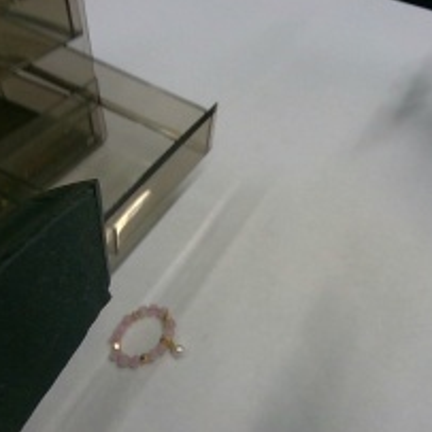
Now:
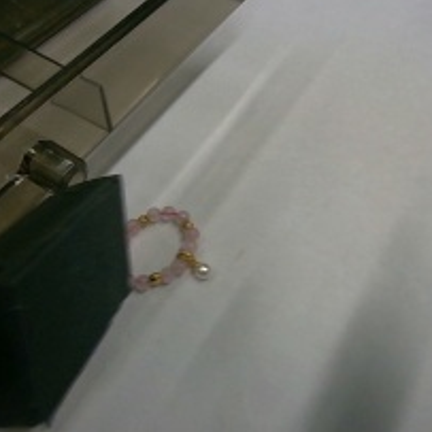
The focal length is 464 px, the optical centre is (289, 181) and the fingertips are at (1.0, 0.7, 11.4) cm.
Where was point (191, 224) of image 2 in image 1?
[170, 317]
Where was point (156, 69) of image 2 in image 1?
[147, 205]
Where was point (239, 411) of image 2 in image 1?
out of view
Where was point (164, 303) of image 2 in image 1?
[151, 375]
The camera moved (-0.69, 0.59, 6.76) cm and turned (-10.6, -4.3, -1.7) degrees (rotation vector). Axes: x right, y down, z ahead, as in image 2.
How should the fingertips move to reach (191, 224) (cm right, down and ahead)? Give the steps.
Same point in image 1: (170, 317)
Lens distortion: small
With the camera's turn undone = (170, 317) rotated by (10.6, 4.3, 1.7) degrees = (207, 223)
Parallax in x = 207 - 191 = 16 px
Pixels from centre = 207 - 289 = -82 px
Depth = (focal length * move right - pixels from centre * move ahead) / parallax = (464 * (-0.69) - (-82) * 6.76) / 16 = (-320.16 - (-554.32)) / 16 = 234.16 / 16 = 14.6 cm
Right of the camera = (x - centre x) * depth / focal length = (191 - 289) * 14.6 / 464 = -3.1 cm
Down from the camera = (y - centre y) * depth / focal length = (224 - 181) * 14.6 / 464 = 1.4 cm
From the fingertips = (right, down, depth) - fingertips = (-3.1, 1.4, 14.6) - (1.0, 0.7, 11.4) = (-4.1, 0.7, 3.2) cm
Between the fingers? no
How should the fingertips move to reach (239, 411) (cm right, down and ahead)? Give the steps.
Same point in image 1: out of view, so can't triangulate
Depth ≈ 12.1 cm
Right of the camera = (x - centre x) * depth / focal length = (239 - 289) * 12.1 / 464 = -1.3 cm
Down from the camera = (y - centre y) * depth / focal length = (411 - 181) * 12.1 / 464 = 6.0 cm
From the fingertips = (right, down, depth) - fingertips = (-1.3, 6.0, 12.1) - (1.0, 0.7, 11.4) = (-2.3, 5.3, 0.7) cm
Between the fingers? no
